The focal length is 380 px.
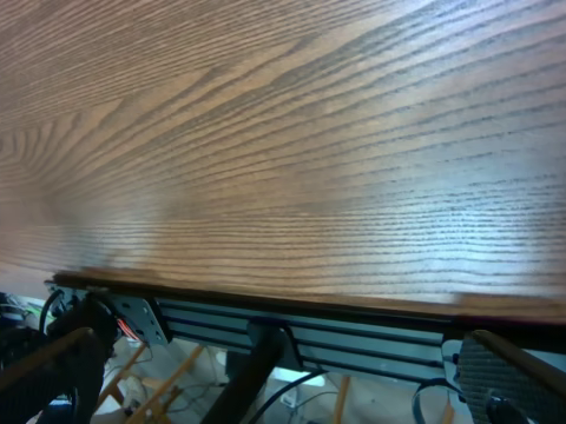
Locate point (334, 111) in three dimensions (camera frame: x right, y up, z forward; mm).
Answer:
(33, 64, 244)

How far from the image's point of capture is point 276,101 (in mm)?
261

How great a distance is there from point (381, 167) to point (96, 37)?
256 millimetres

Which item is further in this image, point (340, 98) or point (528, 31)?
point (340, 98)

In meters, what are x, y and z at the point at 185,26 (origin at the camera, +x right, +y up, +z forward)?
(-0.068, 0.131, 0.267)

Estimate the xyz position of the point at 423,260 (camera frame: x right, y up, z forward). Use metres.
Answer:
(0.097, -0.034, 0.264)

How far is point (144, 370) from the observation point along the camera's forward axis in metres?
2.484

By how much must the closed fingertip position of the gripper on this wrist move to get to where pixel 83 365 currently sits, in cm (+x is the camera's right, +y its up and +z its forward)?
(-4.5, -0.1, -0.8)

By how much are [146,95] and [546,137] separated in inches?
11.13

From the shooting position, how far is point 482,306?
24.1cm

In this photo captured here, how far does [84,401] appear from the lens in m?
0.087

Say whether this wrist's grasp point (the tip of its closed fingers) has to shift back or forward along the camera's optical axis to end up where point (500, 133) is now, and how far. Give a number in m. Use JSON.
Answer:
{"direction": "forward", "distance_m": 0.110}

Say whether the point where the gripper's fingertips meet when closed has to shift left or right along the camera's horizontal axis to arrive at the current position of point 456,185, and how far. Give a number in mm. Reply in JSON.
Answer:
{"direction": "right", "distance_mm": 105}

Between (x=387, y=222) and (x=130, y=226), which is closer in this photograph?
(x=387, y=222)

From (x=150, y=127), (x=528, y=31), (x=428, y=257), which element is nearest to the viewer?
(x=528, y=31)

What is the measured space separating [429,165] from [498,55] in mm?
68

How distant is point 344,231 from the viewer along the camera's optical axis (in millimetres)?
284

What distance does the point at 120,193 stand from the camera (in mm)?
397

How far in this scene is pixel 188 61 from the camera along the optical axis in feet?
0.922

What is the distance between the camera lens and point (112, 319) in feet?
1.545

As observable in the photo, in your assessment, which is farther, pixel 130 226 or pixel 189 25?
pixel 130 226

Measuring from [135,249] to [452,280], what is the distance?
0.332 meters

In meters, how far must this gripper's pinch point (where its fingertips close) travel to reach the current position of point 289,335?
0.252

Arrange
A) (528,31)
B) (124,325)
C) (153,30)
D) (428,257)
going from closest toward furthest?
(528,31) < (428,257) < (153,30) < (124,325)

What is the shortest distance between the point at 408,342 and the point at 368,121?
0.532 feet

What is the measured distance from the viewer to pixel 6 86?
0.408m

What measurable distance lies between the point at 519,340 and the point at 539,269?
0.148 ft
